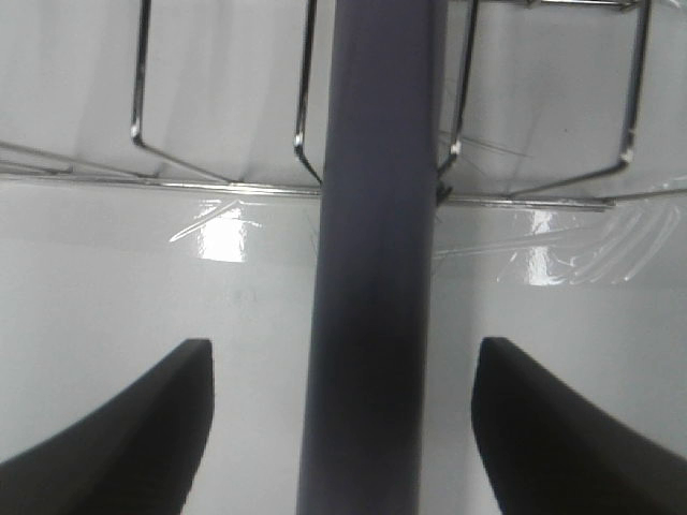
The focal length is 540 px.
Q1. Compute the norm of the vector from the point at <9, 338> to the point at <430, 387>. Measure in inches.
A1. 7.4

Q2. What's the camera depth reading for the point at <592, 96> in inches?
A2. 8.7

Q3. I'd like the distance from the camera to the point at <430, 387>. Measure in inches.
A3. 9.2

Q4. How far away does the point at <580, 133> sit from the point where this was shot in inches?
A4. 8.8

